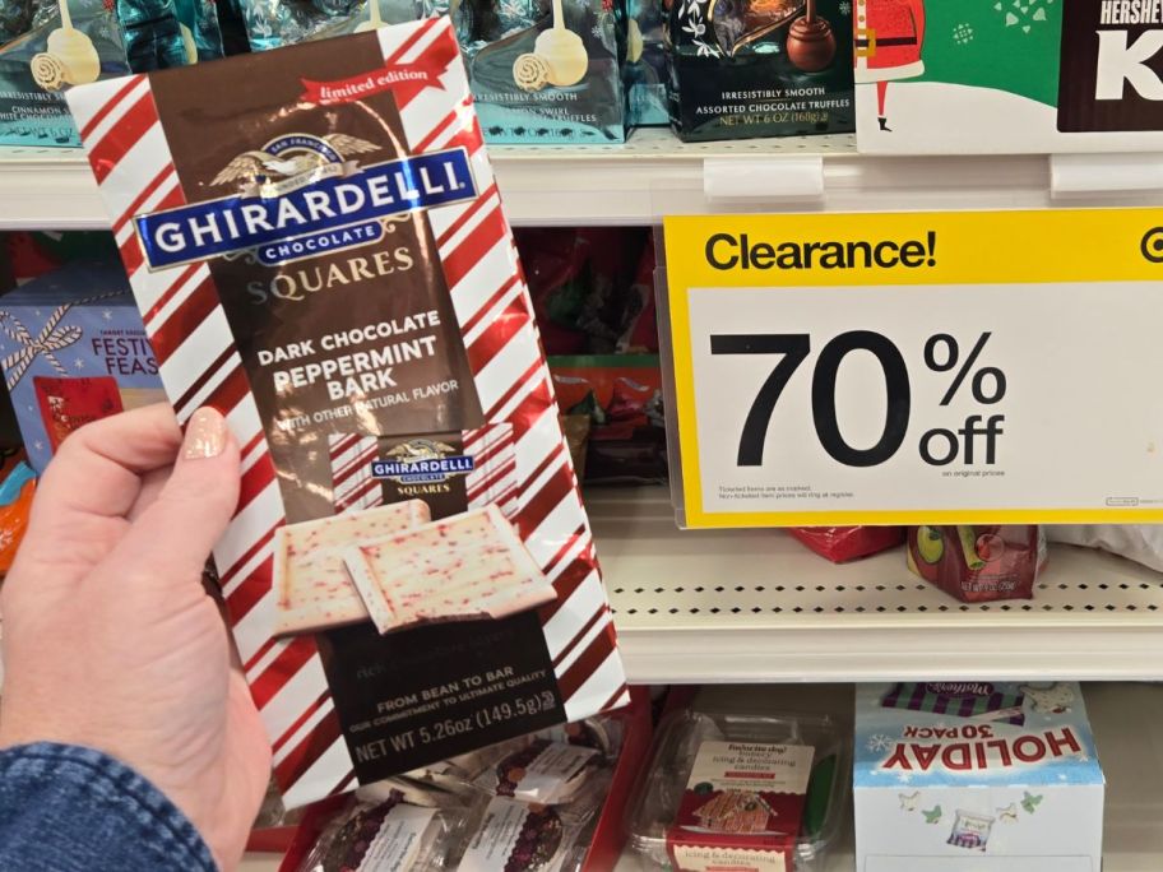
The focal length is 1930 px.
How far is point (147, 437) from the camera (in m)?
0.579
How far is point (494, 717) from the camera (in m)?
0.577
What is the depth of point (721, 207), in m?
0.593
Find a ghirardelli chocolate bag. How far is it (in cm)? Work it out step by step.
Pixel: (362, 395)
Edge pixels: (254, 58), (471, 746)
Apparent size = √((471 - 254)² + (746 - 58)²) = 721 px
Real size ≈ 20.5 cm
Distance from the camera = focal length × real size / apparent size = 1930 × 20.5 / 721 = 54.9 cm
